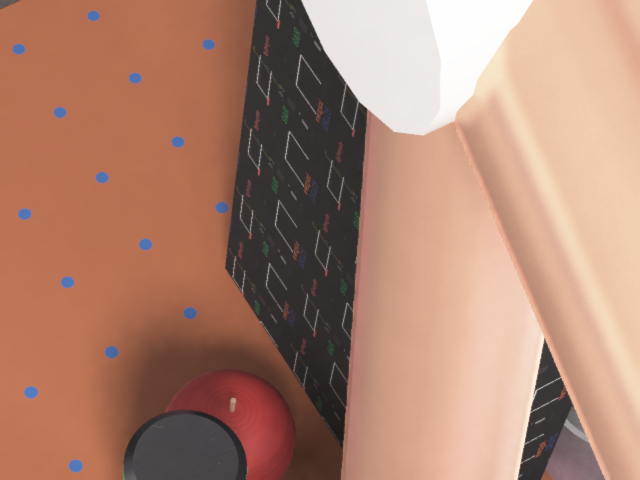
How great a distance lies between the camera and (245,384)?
44.97 inches

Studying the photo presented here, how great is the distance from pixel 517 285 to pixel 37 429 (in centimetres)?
52.6

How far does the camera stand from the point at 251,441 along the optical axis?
1129 mm

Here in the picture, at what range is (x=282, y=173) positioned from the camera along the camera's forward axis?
1.094 m

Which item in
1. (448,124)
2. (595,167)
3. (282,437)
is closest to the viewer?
(595,167)

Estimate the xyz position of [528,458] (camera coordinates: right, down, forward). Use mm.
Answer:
(93, 98, 1087)

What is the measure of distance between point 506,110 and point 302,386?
0.634 metres

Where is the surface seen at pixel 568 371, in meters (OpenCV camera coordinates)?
(0.059, 0.031, 0.581)

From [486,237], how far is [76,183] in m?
0.603

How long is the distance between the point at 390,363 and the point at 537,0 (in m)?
0.189

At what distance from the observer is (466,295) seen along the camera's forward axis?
2.288 ft

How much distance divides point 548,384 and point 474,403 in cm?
27.0

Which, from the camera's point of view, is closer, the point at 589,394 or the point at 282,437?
the point at 589,394

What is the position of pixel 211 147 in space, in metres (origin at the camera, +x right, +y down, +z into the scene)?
(-0.057, -0.048, 1.270)

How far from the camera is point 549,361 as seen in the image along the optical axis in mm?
989

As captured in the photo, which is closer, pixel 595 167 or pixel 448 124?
pixel 595 167

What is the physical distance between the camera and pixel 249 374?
115.2 cm

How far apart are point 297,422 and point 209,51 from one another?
22.2 centimetres

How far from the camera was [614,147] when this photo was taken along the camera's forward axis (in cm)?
57.0

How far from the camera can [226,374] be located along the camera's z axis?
3.765 ft

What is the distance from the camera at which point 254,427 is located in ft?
3.708

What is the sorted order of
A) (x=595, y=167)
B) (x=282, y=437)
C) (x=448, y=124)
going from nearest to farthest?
(x=595, y=167) → (x=448, y=124) → (x=282, y=437)
